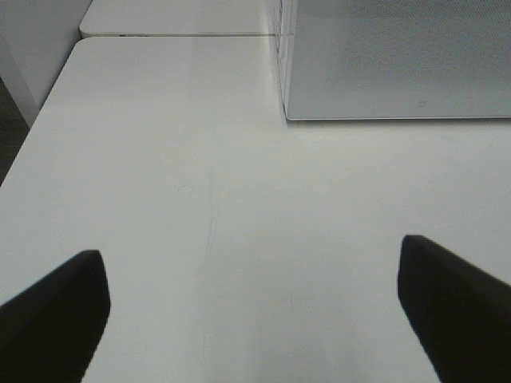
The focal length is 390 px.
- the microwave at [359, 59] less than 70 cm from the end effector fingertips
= Yep
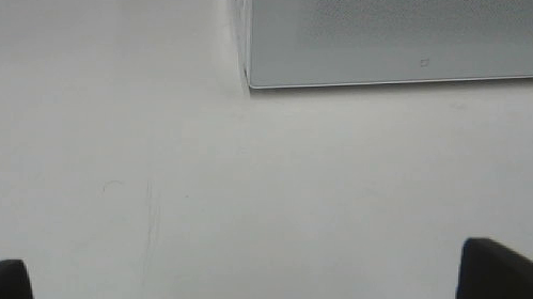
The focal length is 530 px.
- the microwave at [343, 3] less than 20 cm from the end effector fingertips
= Nope
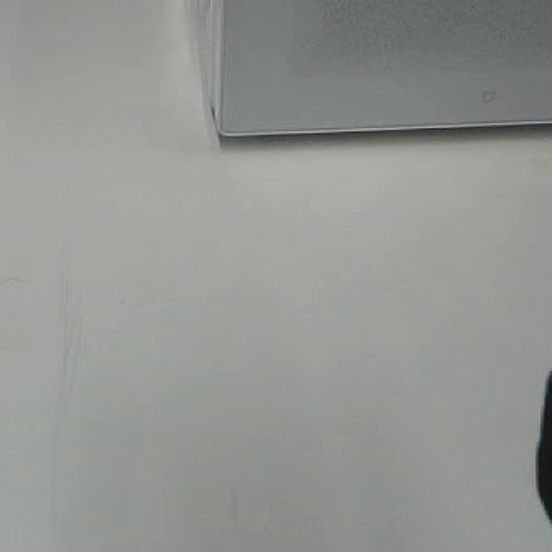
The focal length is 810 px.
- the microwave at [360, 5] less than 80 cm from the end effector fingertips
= Yep
